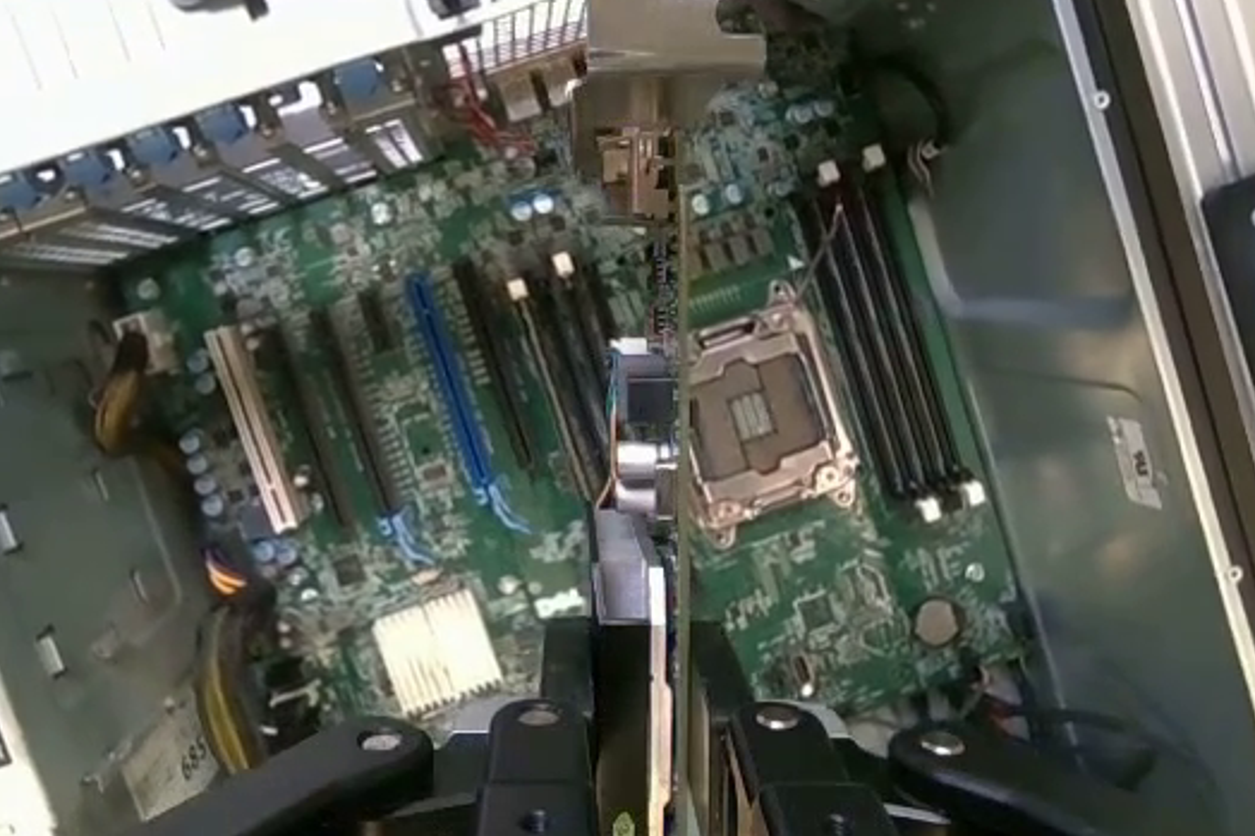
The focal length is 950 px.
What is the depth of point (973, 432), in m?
0.406
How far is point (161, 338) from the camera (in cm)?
37.6
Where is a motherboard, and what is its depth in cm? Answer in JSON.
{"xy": [379, 365], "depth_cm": 39.1}
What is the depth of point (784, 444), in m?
0.402
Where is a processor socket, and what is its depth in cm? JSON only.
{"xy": [772, 449], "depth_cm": 40.1}
